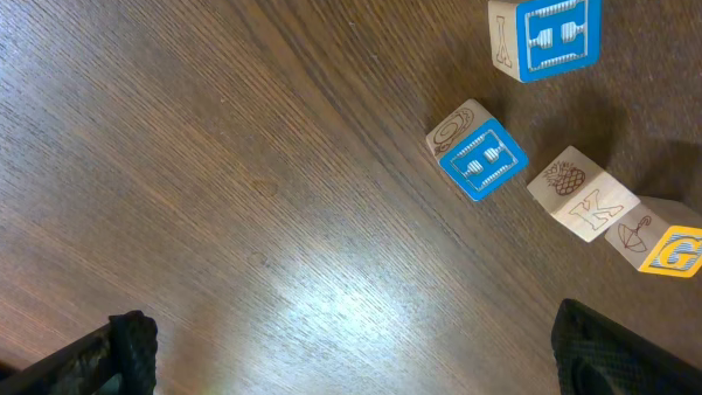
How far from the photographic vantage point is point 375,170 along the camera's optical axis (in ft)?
0.663

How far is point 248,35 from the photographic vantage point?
16.8cm

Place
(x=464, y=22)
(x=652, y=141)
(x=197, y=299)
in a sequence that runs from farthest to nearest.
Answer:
(x=197, y=299) > (x=652, y=141) > (x=464, y=22)

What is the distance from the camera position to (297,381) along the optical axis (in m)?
0.293

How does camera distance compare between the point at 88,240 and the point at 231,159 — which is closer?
the point at 231,159

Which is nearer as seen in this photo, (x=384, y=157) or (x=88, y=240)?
(x=384, y=157)

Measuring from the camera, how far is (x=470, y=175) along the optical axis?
0.559ft

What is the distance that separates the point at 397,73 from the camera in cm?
17.7

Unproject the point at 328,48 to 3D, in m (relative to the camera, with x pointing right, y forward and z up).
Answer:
(-0.010, 0.171, 0.067)

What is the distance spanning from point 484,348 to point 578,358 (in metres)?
0.218

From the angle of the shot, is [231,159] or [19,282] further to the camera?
[19,282]

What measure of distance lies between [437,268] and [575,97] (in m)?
0.120

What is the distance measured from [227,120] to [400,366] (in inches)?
8.49

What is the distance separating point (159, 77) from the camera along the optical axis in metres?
0.176

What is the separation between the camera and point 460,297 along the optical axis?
25.0 centimetres

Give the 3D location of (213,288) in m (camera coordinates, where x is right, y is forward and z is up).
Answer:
(-0.089, 0.243, -0.059)

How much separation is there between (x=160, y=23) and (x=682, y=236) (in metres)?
0.268

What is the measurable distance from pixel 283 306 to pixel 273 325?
0.065 ft

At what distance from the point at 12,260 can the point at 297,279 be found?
17.8cm

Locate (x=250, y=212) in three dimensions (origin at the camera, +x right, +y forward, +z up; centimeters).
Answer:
(-5.7, 21.4, -0.8)

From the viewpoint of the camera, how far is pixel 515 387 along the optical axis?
30.0 centimetres

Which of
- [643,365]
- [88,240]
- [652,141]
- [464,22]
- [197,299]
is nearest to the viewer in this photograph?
[643,365]

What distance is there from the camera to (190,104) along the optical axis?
183mm
